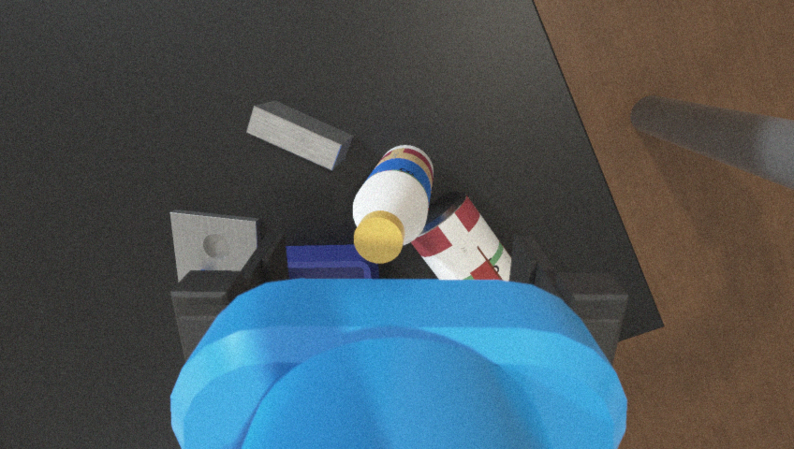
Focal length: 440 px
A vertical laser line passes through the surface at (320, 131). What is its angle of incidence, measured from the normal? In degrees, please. 89
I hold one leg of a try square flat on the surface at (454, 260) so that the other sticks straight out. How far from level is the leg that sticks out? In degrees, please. 85
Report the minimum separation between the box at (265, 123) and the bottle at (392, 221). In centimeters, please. 3.3
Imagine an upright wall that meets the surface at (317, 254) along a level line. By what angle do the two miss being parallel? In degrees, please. 0
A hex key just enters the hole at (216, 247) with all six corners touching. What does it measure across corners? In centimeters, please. 3.0
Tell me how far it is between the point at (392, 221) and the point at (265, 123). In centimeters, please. 17.7
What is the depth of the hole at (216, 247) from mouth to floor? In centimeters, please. 0.7
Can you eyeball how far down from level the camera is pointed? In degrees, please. 69
